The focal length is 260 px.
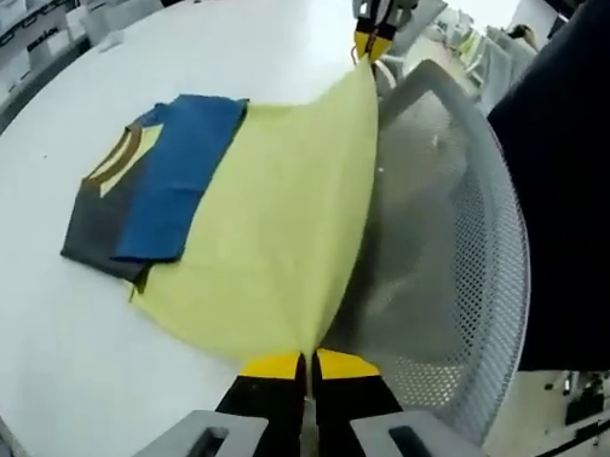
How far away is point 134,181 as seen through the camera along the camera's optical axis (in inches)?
11.36

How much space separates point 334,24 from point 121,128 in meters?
0.814

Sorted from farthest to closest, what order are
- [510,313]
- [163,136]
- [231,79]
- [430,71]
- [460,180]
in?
1. [231,79]
2. [163,136]
3. [430,71]
4. [460,180]
5. [510,313]

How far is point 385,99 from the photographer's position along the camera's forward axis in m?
0.350

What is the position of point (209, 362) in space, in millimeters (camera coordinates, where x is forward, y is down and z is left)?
(205, 124, 90)

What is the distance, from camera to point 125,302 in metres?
0.217

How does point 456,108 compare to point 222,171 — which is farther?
point 222,171

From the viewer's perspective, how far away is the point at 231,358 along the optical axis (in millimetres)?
209

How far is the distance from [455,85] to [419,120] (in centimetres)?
7.1

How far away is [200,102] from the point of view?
37.6 centimetres

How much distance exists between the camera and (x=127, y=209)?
0.876ft

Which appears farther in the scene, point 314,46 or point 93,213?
point 314,46

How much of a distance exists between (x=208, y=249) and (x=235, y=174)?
0.106 meters

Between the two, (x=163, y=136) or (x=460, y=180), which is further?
(x=163, y=136)

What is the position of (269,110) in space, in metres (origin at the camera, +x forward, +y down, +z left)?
(0.385, -0.192, 0.059)

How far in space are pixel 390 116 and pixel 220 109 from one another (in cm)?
26.7

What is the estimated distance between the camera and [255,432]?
0.053m

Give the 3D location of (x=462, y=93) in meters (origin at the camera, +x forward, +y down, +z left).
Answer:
(0.229, -0.160, -0.183)

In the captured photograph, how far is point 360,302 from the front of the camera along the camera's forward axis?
0.242m

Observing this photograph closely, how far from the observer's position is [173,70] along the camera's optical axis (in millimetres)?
452

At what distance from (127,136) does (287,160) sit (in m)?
0.278

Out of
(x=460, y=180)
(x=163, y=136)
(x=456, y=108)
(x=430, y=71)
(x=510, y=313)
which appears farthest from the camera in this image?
(x=163, y=136)

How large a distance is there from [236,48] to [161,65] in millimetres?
196
